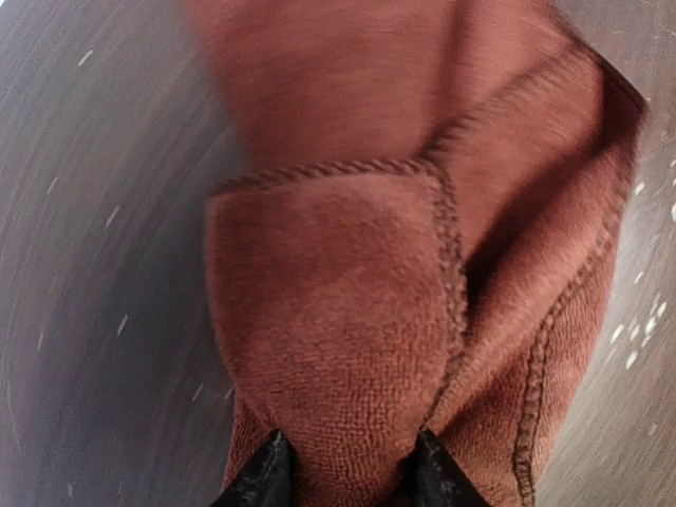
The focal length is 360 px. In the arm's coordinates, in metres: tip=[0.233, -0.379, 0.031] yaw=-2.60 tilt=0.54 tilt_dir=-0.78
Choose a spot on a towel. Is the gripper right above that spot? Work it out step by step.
Towel: at (412, 245)
Where the gripper would land: (350, 448)
Error right in the image ≈ 0.018 m
Error up in the image ≈ 0.058 m
Image right, in the arm's axes = (cos(yaw), sin(yaw)) = (cos(-2.60), sin(-2.60)) = (-0.857, -0.516)
Image up, in the arm's axes = (-sin(yaw), cos(yaw)) = (0.516, -0.857)
Move = error right × image right + error up × image up = 0.018 × (-0.857, -0.516) + 0.058 × (0.516, -0.857) = (0.015, -0.059) m
New position = tip + move = (0.233, -0.379) + (0.015, -0.059) = (0.248, -0.438) m
Length of the move = √(0.015² + (-0.059)²) = 0.061 m
Lined up (within 0.02 m)? 0.061 ≥ 0.02, so no
